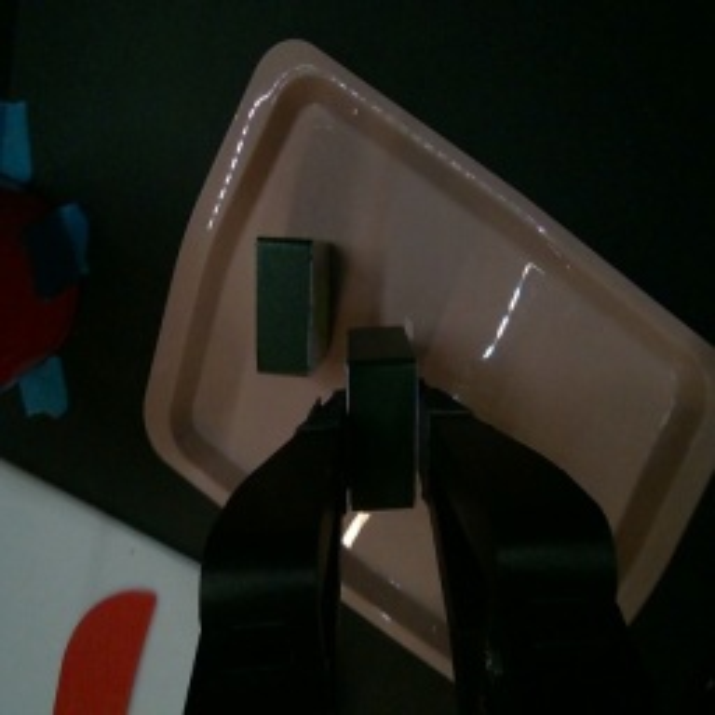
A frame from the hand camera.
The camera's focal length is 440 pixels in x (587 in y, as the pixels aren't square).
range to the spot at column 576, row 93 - 16.3 centimeters
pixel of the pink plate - column 532, row 308
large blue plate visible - No
